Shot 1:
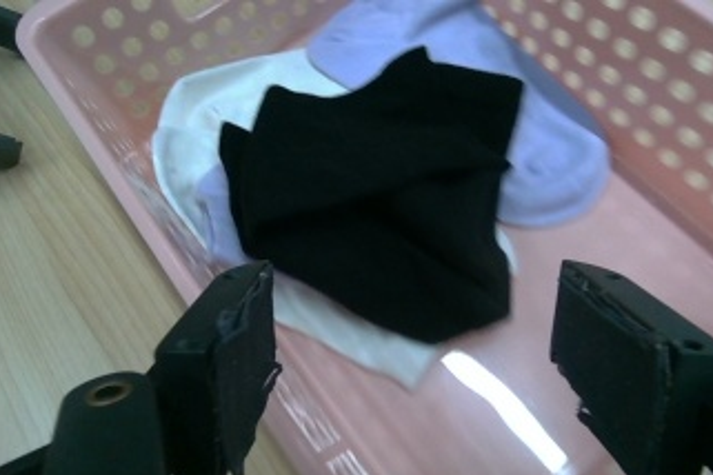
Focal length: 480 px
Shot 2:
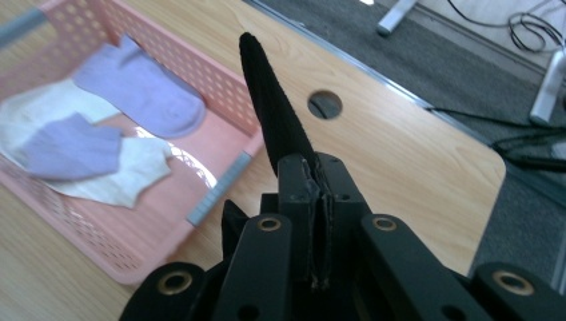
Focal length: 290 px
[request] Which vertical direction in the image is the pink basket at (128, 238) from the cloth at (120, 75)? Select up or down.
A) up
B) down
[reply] B
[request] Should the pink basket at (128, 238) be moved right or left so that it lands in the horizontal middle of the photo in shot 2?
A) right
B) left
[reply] A
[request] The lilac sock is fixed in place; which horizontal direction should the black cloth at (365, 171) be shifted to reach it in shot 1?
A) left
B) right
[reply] B
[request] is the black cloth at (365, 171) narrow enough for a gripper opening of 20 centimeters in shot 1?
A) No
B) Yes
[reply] B
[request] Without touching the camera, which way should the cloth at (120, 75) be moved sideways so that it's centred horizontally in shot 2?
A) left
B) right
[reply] B
